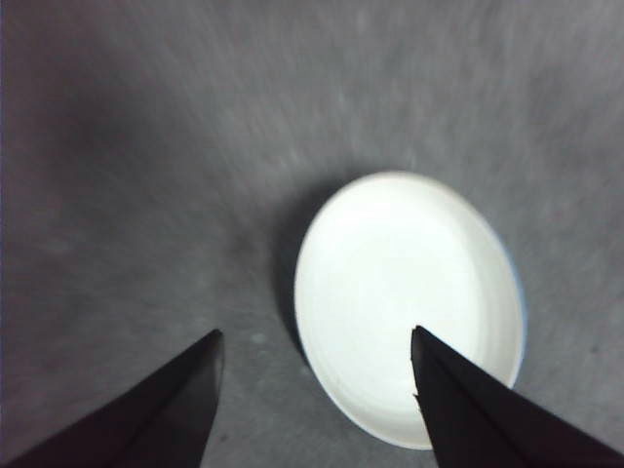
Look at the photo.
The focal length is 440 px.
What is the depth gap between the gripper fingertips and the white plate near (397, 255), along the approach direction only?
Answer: 239 millimeters
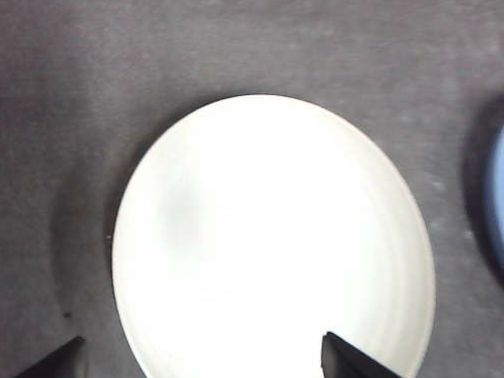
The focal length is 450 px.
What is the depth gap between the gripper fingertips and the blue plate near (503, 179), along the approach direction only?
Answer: 232 millimeters
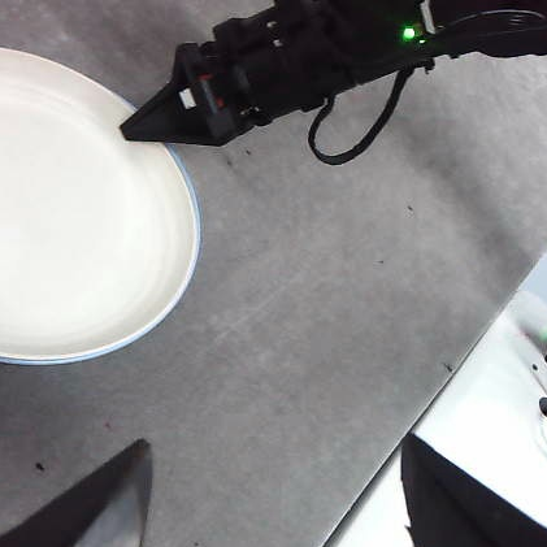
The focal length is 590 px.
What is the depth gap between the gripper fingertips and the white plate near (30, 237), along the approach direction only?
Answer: 252 millimeters
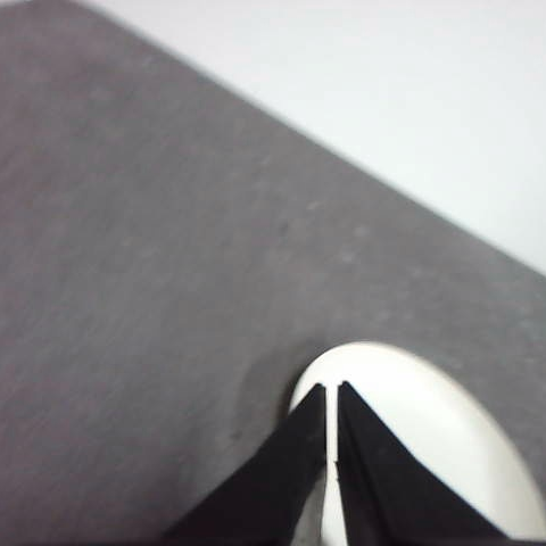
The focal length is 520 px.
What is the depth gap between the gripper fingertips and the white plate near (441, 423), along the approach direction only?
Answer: 236 millimeters
